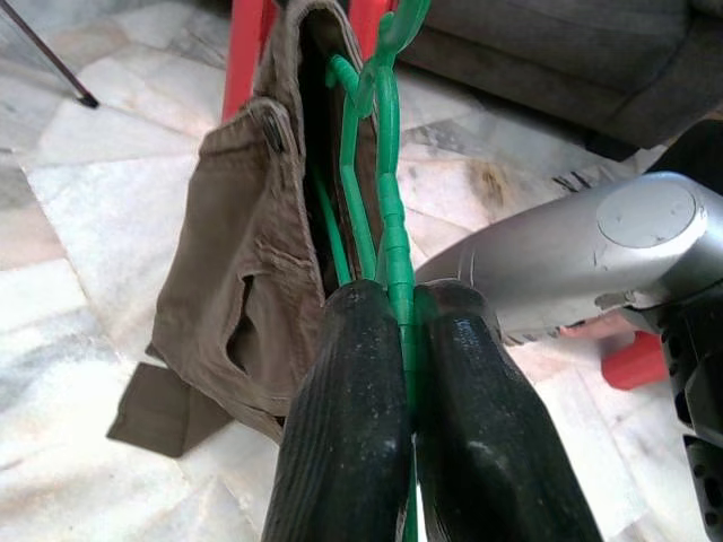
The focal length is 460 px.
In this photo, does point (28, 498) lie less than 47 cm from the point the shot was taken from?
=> No.
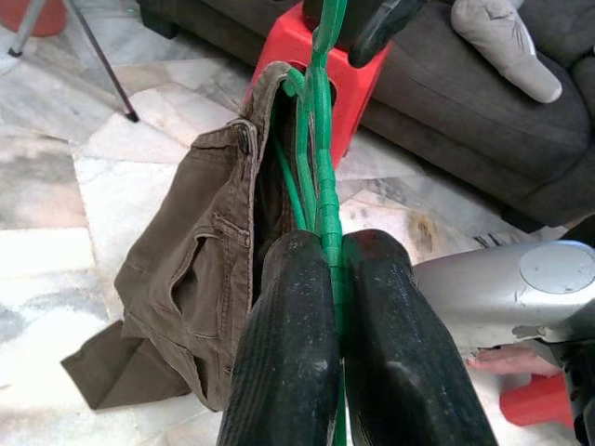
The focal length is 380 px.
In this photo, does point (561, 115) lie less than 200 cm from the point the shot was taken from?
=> Yes.
